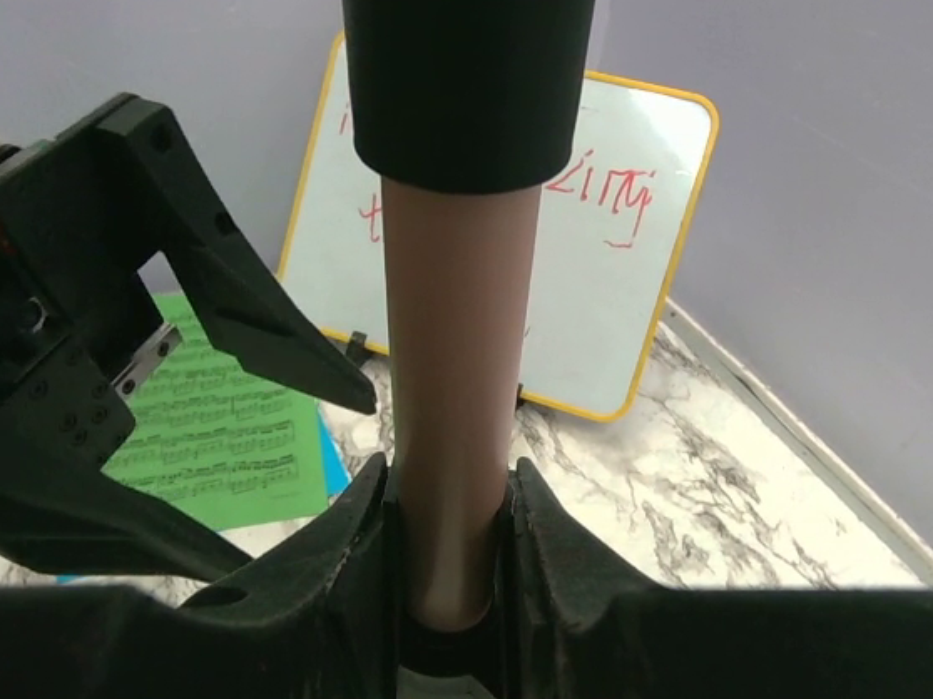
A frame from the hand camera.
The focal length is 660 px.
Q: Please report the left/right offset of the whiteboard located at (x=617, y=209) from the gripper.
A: right by 11.7 cm
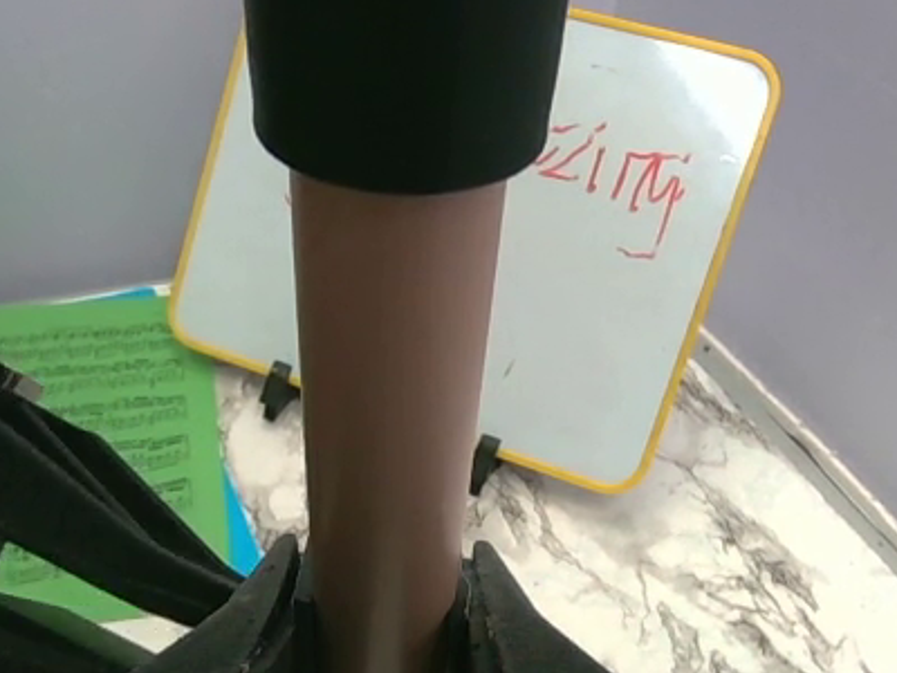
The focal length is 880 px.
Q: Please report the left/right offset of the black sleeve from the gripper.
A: right by 0.4 cm
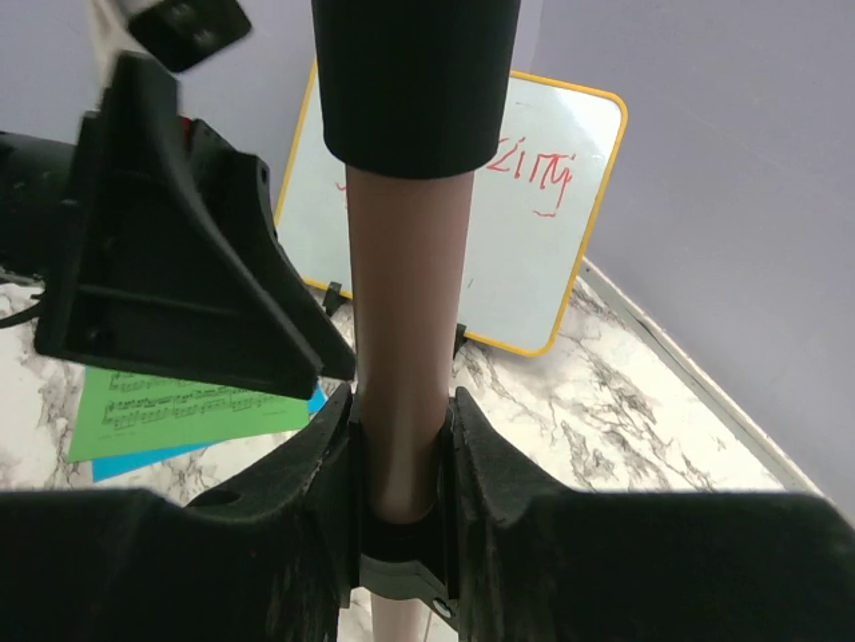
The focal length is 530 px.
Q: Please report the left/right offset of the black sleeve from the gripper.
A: right by 0.4 cm
